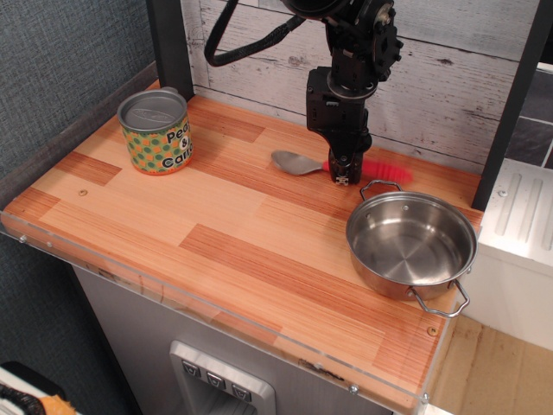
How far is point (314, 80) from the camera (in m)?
0.42
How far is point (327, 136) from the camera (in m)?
0.44
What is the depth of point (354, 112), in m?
0.43
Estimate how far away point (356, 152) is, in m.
0.45
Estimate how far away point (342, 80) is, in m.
0.41
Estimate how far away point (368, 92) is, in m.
0.41
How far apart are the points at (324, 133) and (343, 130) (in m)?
0.02
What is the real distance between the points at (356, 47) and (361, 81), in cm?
2.6
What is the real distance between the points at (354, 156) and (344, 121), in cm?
3.2
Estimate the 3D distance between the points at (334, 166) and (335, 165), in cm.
0.1
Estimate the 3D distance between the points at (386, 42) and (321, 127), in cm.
9.4
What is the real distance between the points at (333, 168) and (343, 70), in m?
0.09
